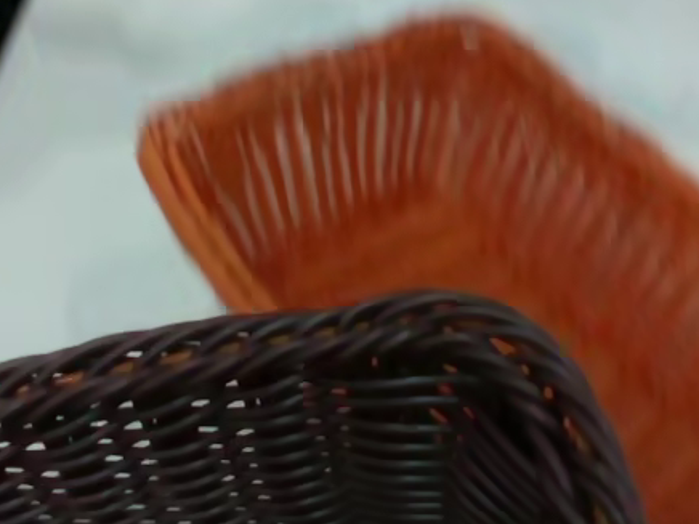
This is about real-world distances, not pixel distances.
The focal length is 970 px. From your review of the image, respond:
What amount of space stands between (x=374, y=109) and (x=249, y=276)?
0.143 meters

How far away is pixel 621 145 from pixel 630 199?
2.4cm

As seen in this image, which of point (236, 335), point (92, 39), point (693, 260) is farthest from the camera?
point (92, 39)

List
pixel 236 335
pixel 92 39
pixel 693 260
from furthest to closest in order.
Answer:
pixel 92 39
pixel 693 260
pixel 236 335

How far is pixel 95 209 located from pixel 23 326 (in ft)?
0.248

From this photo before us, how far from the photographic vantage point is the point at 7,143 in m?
0.489

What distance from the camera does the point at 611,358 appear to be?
42.3cm

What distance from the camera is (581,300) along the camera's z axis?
0.431 m

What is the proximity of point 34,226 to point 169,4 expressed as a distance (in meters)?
0.197

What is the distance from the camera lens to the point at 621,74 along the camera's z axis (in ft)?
1.949

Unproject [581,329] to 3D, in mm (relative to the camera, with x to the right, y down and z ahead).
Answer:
(103, 30, 432)

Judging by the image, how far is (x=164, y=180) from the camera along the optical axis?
0.357m

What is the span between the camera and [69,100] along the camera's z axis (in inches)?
20.39

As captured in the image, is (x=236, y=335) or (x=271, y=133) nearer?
(x=236, y=335)

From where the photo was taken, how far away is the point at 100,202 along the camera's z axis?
1.537 feet

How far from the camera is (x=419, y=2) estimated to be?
24.53 inches

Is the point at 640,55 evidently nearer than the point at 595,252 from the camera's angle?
No

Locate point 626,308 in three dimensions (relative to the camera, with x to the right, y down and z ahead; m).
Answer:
(0.119, 0.020, 0.416)

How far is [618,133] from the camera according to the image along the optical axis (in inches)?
15.74

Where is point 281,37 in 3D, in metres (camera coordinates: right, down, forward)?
(-0.040, -0.133, 0.579)

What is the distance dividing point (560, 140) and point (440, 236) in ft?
0.252

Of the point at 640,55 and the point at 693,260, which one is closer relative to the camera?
the point at 693,260

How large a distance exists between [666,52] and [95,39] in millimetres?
349
